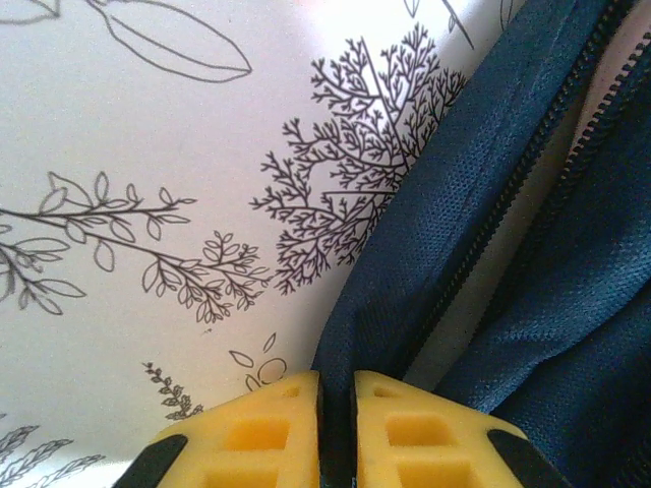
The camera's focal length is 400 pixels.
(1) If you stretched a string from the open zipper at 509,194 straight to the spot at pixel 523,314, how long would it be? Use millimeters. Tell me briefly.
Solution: Somewhere around 30 millimetres.
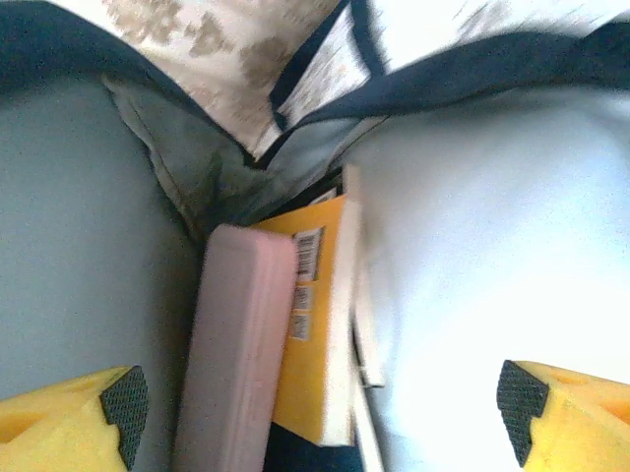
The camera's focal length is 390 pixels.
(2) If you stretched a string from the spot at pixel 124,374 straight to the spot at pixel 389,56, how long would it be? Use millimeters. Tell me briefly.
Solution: Somewhere around 296 millimetres.
